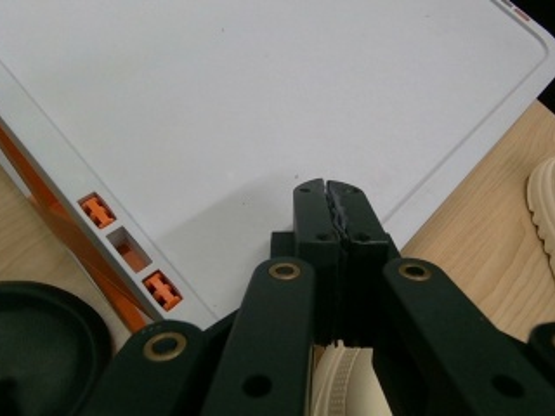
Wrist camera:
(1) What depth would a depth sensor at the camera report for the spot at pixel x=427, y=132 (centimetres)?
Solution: 14.4
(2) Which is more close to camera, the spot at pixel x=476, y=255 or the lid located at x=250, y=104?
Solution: lid located at x=250, y=104
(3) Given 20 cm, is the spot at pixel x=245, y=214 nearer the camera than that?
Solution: yes
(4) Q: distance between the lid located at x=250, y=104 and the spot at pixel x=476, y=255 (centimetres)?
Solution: 29.5
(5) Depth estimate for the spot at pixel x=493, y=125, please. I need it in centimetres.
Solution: 15.5
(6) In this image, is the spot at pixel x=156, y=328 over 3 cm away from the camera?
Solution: yes
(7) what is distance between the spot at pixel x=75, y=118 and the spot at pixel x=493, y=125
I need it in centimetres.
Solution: 15.6
